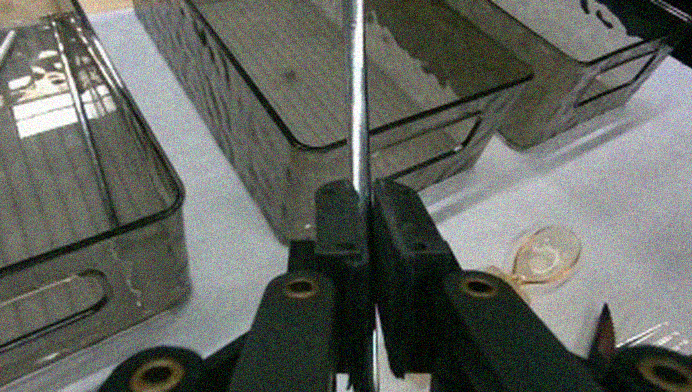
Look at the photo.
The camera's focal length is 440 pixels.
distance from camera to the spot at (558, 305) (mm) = 248
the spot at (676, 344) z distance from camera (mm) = 247
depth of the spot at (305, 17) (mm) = 380
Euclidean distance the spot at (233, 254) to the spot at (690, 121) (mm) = 403
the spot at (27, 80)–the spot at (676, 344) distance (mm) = 412
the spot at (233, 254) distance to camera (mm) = 228
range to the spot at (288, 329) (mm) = 61
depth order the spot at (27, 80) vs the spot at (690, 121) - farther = spot at (690, 121)
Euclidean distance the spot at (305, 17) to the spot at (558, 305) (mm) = 294
